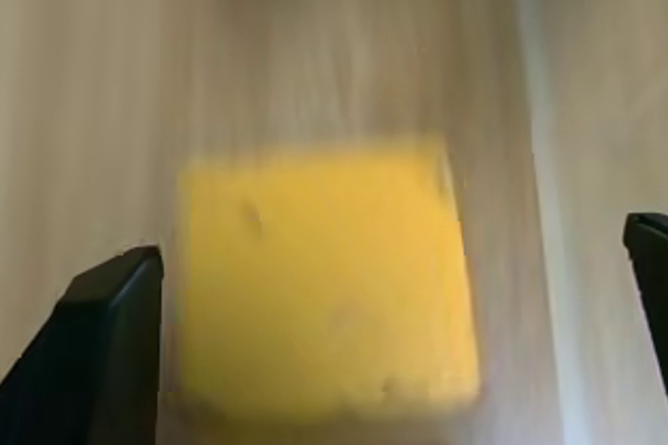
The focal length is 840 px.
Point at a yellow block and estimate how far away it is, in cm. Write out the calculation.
Position in the image: (326, 275)
Edges: (176, 315), (471, 289)
Apparent span = √((471 - 176)² + (315 - 289)²) = 296 px
Real span ≈ 5.2 cm
Distance from the camera = focal length × real span / apparent span = 840 × 5.2 / 296 = 14.8 cm
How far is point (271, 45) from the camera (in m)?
0.274
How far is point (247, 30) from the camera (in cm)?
27.7
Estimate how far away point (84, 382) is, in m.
0.087
